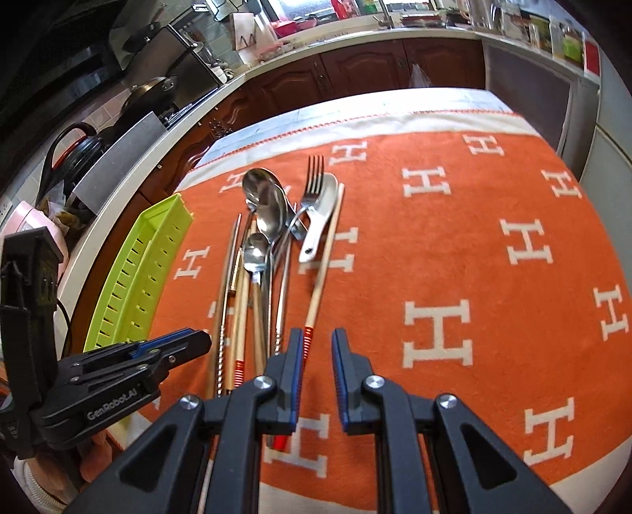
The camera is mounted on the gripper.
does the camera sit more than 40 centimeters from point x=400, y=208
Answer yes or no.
No.
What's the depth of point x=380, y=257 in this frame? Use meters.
The depth is 0.184 meters.
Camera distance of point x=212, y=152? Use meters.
That's 0.488 meters.
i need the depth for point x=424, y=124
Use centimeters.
I'd estimate 26.5 centimeters.
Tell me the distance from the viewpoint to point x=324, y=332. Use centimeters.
About 16.8 centimeters.
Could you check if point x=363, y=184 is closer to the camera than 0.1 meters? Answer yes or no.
No.
